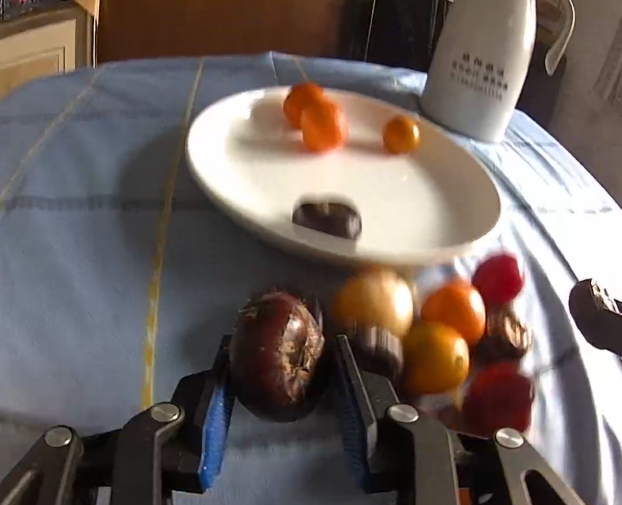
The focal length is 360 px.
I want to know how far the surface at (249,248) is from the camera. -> The z-distance from the camera to the surface at (249,248) is 22.4 cm.
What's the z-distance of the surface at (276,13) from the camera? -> In camera coordinates, the surface at (276,13) has a depth of 94.9 cm.
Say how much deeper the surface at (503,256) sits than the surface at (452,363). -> Relative to the camera, the surface at (503,256) is deeper than the surface at (452,363) by 6.3 cm.
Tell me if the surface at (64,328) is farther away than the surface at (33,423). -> Yes
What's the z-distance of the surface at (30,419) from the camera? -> Measured from the camera, the surface at (30,419) is 11.7 cm away.
